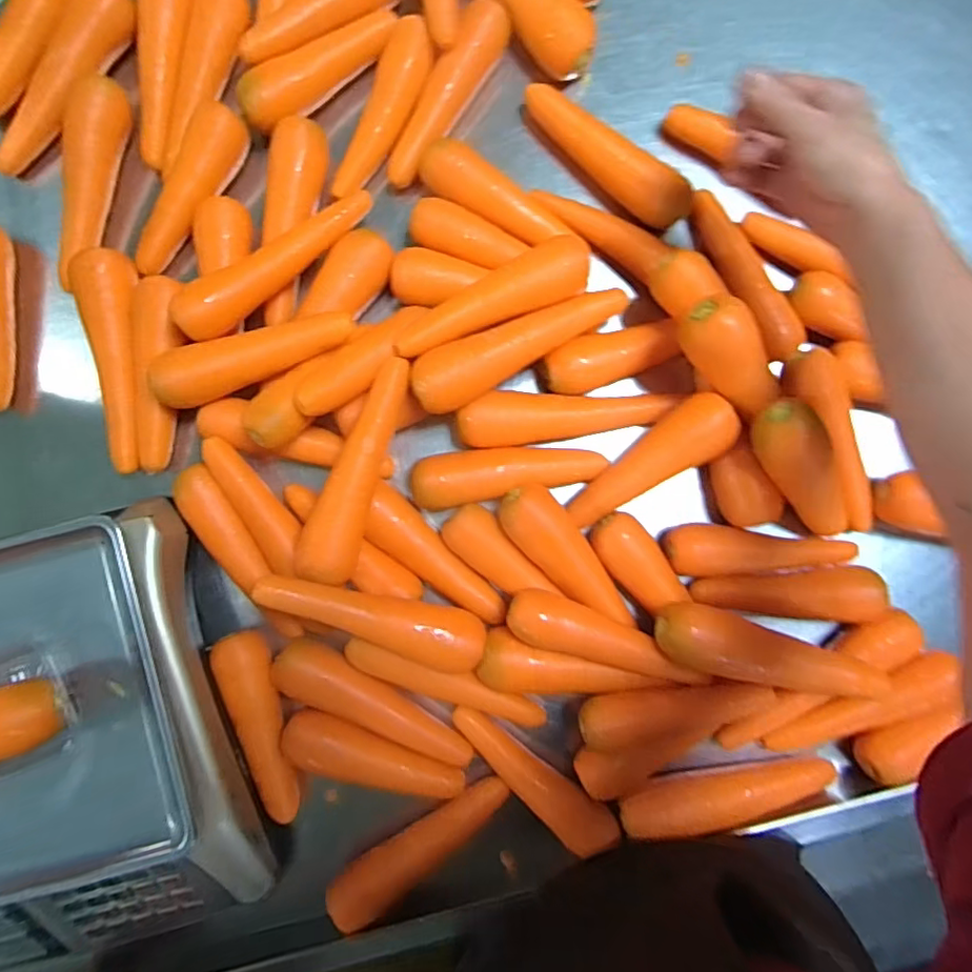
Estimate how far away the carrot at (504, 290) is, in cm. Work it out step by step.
Edges: (396, 347), (589, 254)
Real size: about 17.4 cm
Size in pixels = sqrt((589 - 396)^2 + (347 - 254)^2) = 214 px
Focal length: about 600 px
Distance = focal length * real size / size in pixels = 600 * 17.4 / 214 = 48.8 cm
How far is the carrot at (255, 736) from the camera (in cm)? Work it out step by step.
Edges: (235, 634), (283, 824)
Real size: about 16.6 cm
Size in pixels = sqrt((283 - 235)^2 + (824 - 634)^2) = 196 px
Distance = focal length * real size / size in pixels = 600 * 16.6 / 196 = 50.8 cm
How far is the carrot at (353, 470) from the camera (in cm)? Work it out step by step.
Edges: (393, 355), (317, 582)
Real size: about 19.3 cm
Size in pixels = sqrt((393 - 317)^2 + (582 - 355)^2) = 239 px
Distance = focal length * real size / size in pixels = 600 * 19.3 / 239 = 48.5 cm
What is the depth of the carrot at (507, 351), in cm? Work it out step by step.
Edges: (414, 395), (622, 291)
Real size: about 18.6 cm
Size in pixels = sqrt((622 - 414)^2 + (395 - 291)^2) = 233 px
Distance = focal length * real size / size in pixels = 600 * 18.6 / 233 = 47.9 cm
